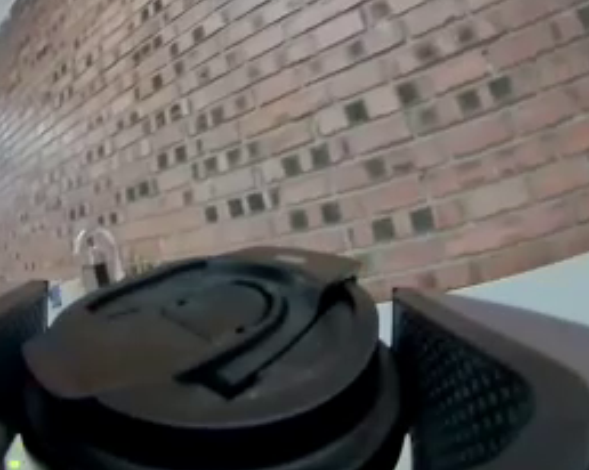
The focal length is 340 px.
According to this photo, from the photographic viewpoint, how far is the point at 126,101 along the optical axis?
3.071 ft

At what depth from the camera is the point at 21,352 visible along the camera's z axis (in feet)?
0.270

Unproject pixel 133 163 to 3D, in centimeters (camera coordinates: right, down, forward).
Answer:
(-49.0, -20.3, 97.0)

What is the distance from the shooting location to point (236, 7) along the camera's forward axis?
718mm

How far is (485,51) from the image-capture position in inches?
21.65

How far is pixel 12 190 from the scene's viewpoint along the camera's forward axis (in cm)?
142.4

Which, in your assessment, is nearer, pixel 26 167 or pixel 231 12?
pixel 231 12

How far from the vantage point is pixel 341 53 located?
2.145 feet

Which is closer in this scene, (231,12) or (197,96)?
(231,12)

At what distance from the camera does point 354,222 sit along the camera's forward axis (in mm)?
728

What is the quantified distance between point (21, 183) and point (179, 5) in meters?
1.250

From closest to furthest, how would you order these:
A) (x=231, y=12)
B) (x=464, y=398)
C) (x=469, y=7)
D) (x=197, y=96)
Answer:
(x=464, y=398) < (x=469, y=7) < (x=231, y=12) < (x=197, y=96)

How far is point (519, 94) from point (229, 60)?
0.631 metres

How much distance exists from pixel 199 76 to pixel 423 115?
1.827 ft

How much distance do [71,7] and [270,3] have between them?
38.62 inches

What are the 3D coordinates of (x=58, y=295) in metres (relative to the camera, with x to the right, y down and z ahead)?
(-0.846, 0.274, 1.133)

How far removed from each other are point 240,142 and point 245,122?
0.051 meters

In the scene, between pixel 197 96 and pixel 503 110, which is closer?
pixel 503 110

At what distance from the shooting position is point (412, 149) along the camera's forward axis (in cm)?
64.9

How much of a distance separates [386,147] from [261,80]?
0.321 m

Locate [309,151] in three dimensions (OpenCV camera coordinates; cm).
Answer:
(3.5, -17.5, 73.4)

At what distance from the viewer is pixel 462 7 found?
1.774ft

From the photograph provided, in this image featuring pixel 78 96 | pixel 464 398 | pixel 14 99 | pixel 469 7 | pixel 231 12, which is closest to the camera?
pixel 464 398
